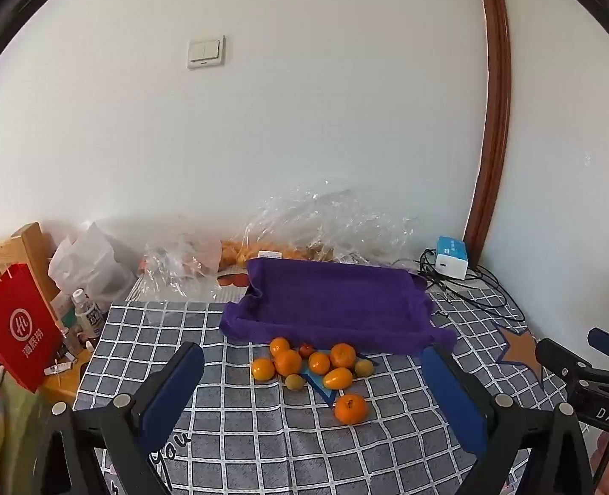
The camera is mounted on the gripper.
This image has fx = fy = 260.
Quick one: how much further out is the white-blue box at (449, 257) than the grey checked tablecloth at (249, 442), in inches?
Depth difference is 13.7 in.
Quick one: how much further out is the point at (445, 144) than the point at (329, 324), in inches?
Depth difference is 7.0 in.
Quick one: how much further out is the point at (239, 168) than the point at (261, 361), in inches?
Depth difference is 10.4 in.
From this vantage point, how far off is the point at (396, 137), in inches?
Approximately 23.8 in.
What's the distance from my viewpoint to the purple cloth-lined tray at (334, 302), in inches?
About 19.6 in from the camera.
What depth does the camera see the point at (166, 144) at, in inches?
Around 21.6 in.
